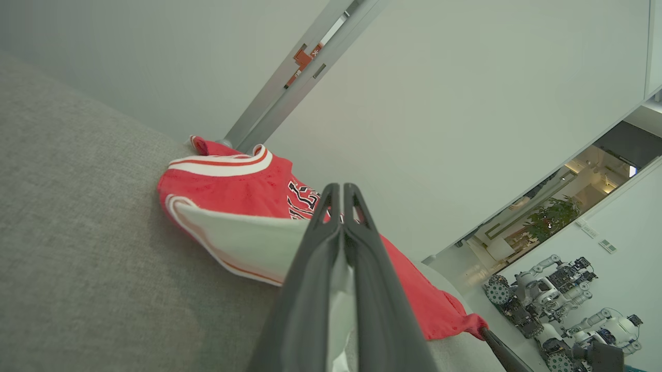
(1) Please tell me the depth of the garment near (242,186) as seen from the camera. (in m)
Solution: 0.245
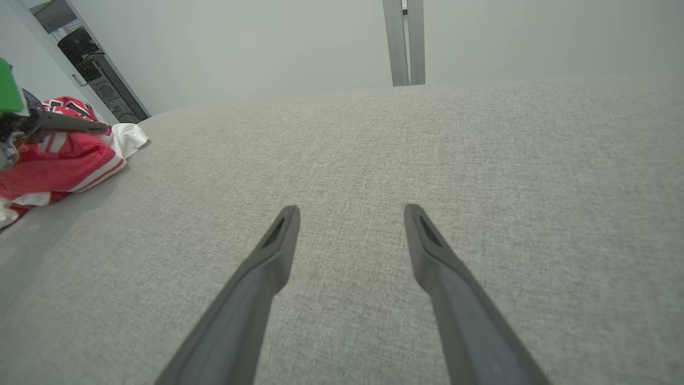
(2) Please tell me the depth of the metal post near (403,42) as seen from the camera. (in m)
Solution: 0.569
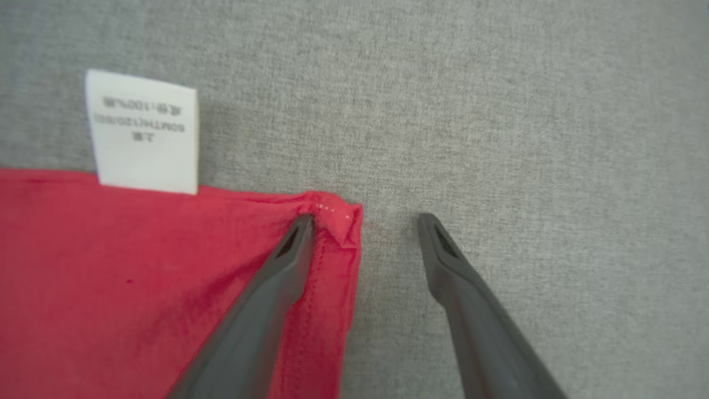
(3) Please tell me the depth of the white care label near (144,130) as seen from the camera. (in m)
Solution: 0.075
